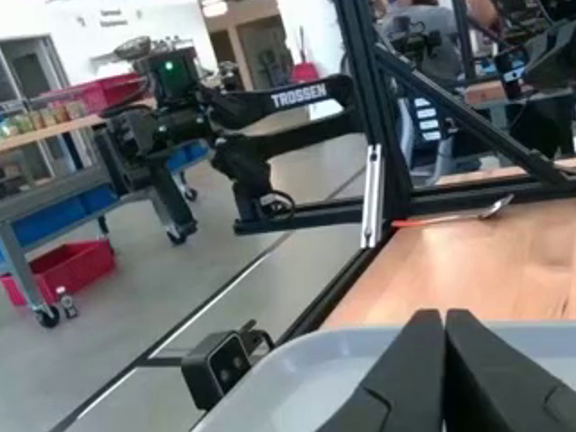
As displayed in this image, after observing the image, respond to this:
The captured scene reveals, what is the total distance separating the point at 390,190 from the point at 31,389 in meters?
2.252

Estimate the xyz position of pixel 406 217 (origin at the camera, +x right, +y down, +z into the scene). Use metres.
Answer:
(0.165, 0.002, 0.791)

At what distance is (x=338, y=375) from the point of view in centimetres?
45.7

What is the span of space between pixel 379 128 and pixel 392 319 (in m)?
0.318

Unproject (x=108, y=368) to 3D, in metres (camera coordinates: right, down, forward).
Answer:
(-0.723, 0.633, 2.540)

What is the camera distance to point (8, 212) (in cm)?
332.7

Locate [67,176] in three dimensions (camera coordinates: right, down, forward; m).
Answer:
(-1.211, -0.216, 3.552)

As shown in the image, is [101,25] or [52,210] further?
[101,25]

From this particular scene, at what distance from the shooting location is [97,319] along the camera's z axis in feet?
10.226

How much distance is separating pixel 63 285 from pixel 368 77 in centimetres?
330.5

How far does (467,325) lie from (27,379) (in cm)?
289.3

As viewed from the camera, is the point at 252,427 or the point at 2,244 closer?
the point at 252,427

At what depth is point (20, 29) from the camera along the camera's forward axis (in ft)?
18.561

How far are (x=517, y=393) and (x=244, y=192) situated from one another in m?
0.879

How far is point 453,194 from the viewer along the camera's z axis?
0.779 metres

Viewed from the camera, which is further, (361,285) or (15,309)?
(15,309)

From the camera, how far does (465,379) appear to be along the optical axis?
0.261 feet

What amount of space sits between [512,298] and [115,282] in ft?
11.043

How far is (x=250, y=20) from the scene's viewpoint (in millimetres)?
5450

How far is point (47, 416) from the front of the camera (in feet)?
7.518

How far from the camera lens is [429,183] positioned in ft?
2.661

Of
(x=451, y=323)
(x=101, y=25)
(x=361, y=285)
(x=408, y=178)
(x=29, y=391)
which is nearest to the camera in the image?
(x=451, y=323)

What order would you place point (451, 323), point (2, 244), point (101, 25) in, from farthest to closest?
1. point (101, 25)
2. point (2, 244)
3. point (451, 323)
